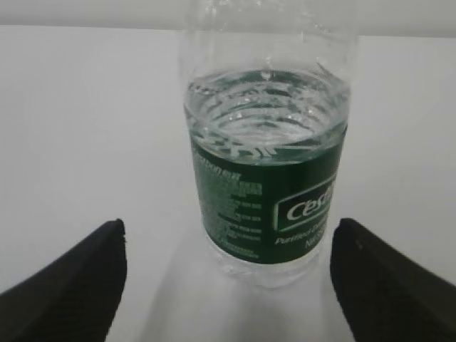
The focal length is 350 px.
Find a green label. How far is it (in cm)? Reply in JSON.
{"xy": [265, 213], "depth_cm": 13.2}
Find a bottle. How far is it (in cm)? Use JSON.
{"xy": [266, 63], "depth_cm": 35.2}
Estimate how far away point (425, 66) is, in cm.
32.1
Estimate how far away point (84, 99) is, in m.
0.324
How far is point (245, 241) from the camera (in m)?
0.146
